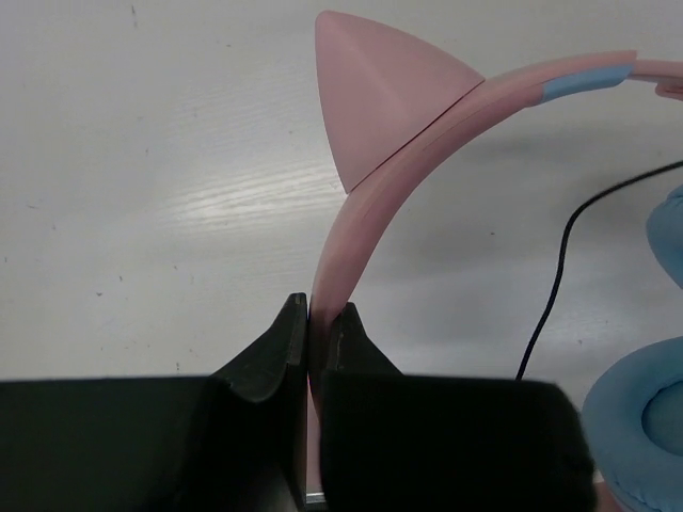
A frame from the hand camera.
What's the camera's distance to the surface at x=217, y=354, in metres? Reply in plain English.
In this image, the depth of the surface at x=217, y=354 is roughly 0.361 m.

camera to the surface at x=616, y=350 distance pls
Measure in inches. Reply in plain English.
In this image, the depth of the surface at x=616, y=350 is roughly 13.0 in.

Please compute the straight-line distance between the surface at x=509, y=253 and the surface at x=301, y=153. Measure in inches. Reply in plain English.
Straight-line distance, the surface at x=509, y=253 to the surface at x=301, y=153: 7.1 in.

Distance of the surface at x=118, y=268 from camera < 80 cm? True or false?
True.

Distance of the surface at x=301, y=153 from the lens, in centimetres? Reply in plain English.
The range from the camera to the surface at x=301, y=153 is 32.7 cm.

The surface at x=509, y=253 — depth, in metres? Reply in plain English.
The surface at x=509, y=253 has a depth from the camera of 0.325 m.

